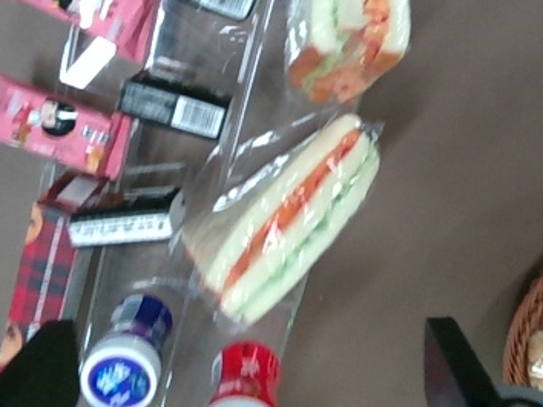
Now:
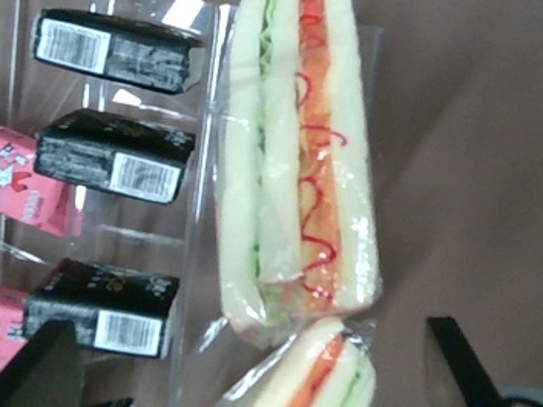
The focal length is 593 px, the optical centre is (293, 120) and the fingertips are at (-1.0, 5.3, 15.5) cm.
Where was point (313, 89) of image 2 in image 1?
out of view
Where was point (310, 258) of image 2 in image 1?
[369, 19]
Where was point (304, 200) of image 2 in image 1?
out of view
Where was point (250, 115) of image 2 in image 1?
out of view
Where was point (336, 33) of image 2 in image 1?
out of view
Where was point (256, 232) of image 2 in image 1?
[335, 1]
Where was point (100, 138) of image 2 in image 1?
out of view
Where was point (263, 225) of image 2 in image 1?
out of view
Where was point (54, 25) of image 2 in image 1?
out of view
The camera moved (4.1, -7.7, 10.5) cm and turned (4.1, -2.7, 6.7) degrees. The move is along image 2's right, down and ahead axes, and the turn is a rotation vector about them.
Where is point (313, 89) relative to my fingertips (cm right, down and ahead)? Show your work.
Same point in image 1: out of view, so can't triangulate
Estimated depth ~ 22.6 cm
Right of the camera = (x - centre x) * depth / focal length = (313 - 293) * 22.6 / 593 = 0.8 cm
Down from the camera = (y - centre y) * depth / focal length = (89 - 120) * 22.6 / 593 = -1.2 cm
From the fingertips = (right, down, depth) - fingertips = (0.8, -1.2, 22.6) - (-1.0, 5.3, 15.5) = (1.8, -6.5, 7.1) cm
Would closing now pinch that exact spot? no
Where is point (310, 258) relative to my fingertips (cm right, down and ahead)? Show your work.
Same point in image 1: (369, 19)
Lens distortion: small
Corrected for the turn = (369, 19) rotated by (-4.1, 2.7, -6.7) degrees = (387, 52)
Shift in y = 52 - 258 = -206 px
Pixels from centre = 52 - 120 = -68 px
Depth = (focal length * move down - pixels from centre * move ahead) / shift = (593 * (-7.7) - (-68) * 10.5) / (-206) = (-4566.1 - (-714)) / (-206) = -3852.1 / (-206) = 18.7 cm
Right of the camera = (x - centre x) * depth / focal length = (310 - 293) * 18.7 / 593 = 0.5 cm
Down from the camera = (y - centre y) * depth / focal length = (258 - 120) * 18.7 / 593 = 4.4 cm
From the fingertips = (right, down, depth) - fingertips = (0.5, 4.4, 18.7) - (-1.0, 5.3, 15.5) = (1.5, -0.9, 3.2) cm
Would closing now pinch that exact spot? no
